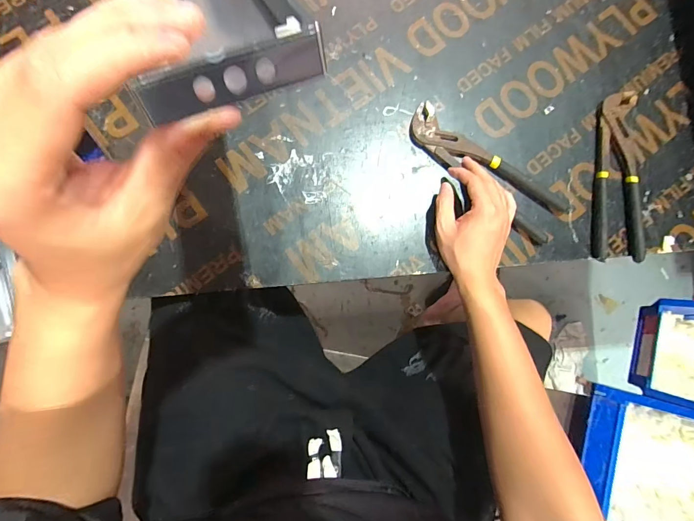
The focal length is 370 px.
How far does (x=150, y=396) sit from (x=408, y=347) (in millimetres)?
355

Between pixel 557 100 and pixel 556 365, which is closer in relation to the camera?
pixel 557 100

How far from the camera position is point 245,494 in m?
0.387

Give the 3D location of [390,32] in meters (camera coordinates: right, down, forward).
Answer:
(0.061, -0.320, 0.527)

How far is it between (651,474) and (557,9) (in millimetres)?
700

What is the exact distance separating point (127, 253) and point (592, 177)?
1.847 feet

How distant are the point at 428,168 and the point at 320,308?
773 millimetres

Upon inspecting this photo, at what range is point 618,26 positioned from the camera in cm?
55.1

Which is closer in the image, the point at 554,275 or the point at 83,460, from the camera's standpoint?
the point at 83,460

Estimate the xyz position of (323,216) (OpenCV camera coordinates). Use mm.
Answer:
(-30, -57, 489)

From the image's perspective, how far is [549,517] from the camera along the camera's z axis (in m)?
0.321

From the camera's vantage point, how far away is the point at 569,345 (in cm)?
118.6

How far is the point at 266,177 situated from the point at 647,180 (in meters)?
0.518

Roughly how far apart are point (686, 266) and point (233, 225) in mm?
1423

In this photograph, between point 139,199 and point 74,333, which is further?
point 74,333

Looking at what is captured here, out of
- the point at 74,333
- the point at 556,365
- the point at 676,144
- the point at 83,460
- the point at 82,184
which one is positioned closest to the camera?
the point at 82,184

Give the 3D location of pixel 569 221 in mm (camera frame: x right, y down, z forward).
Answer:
(300, -53, 505)

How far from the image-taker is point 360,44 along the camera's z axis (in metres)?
0.524

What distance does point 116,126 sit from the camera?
1.604ft

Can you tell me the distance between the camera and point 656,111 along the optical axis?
21.05 inches

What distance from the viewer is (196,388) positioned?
443 mm

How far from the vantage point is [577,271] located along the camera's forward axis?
1.206 m

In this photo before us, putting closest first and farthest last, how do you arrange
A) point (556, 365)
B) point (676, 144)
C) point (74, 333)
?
point (74, 333), point (676, 144), point (556, 365)
